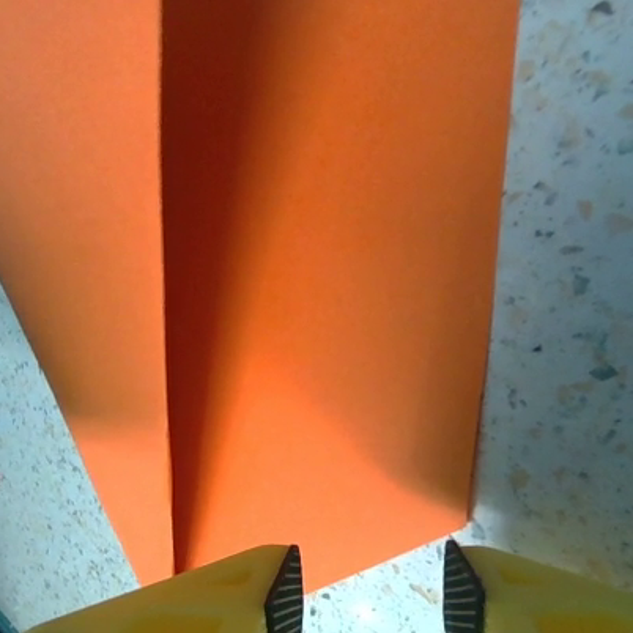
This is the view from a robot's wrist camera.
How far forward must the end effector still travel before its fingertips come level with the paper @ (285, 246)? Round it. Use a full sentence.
In the gripper's forward direction, the gap from the tips to the paper @ (285, 246) measures 4cm.
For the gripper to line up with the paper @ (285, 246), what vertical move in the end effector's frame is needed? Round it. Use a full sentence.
Aligning the fingers with the paper @ (285, 246), as seen in the wrist camera, takes a vertical move of 4cm up.
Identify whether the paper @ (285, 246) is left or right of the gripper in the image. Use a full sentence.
From the hand's current position, the paper @ (285, 246) is to the left.
